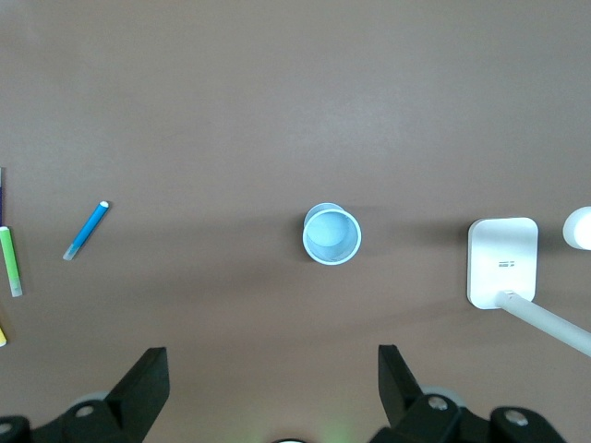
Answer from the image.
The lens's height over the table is 642 millimeters.
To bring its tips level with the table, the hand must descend 489 millimeters.
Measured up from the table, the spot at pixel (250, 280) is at 0 millimeters.
